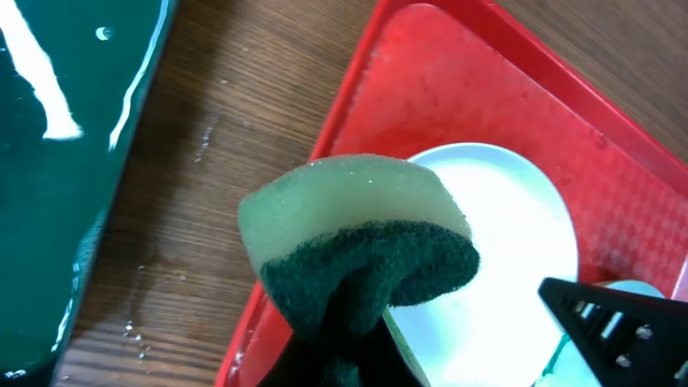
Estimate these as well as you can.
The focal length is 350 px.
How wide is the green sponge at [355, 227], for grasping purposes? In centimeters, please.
4.5
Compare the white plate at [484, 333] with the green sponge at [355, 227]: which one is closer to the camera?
green sponge
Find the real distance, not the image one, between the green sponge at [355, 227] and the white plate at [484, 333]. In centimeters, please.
23.2
